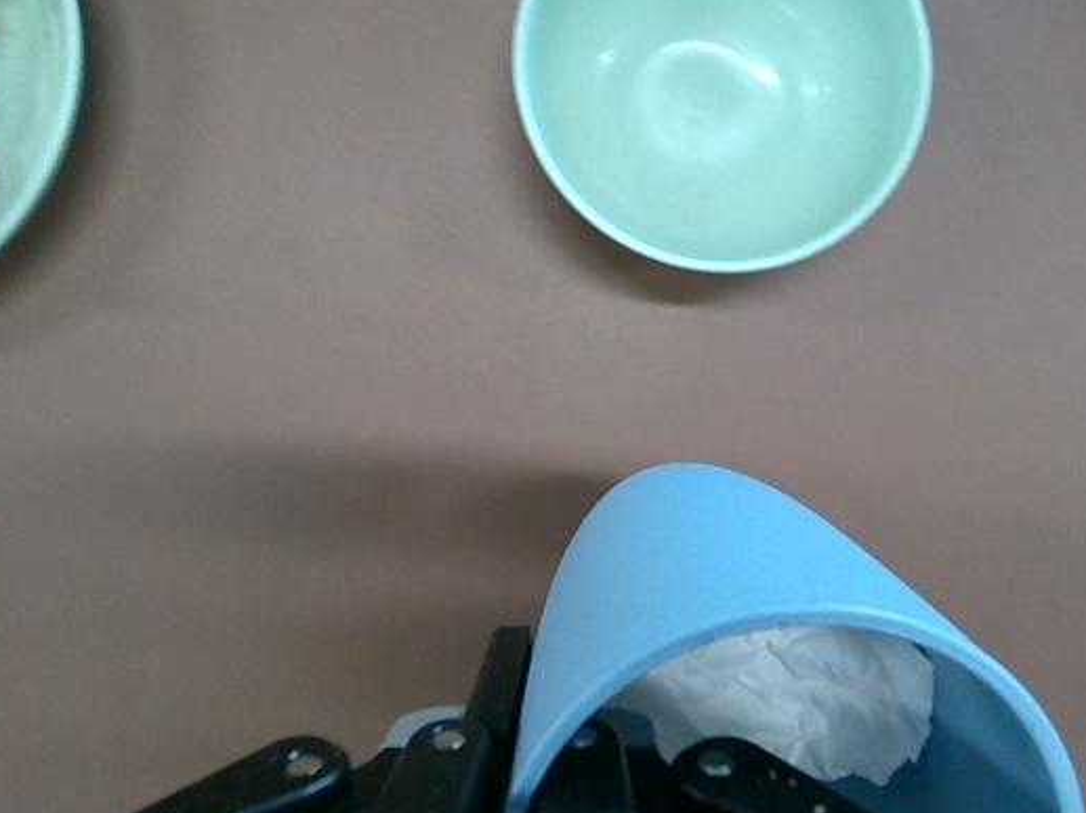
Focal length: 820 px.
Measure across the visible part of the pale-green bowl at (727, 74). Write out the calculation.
Actual span ≈ 13.5 cm
Edges: (513, 64), (931, 64)
Apparent span = 931 - 513 = 418 px
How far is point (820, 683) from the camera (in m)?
0.155
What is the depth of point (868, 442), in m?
0.319
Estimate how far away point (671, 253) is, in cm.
26.5
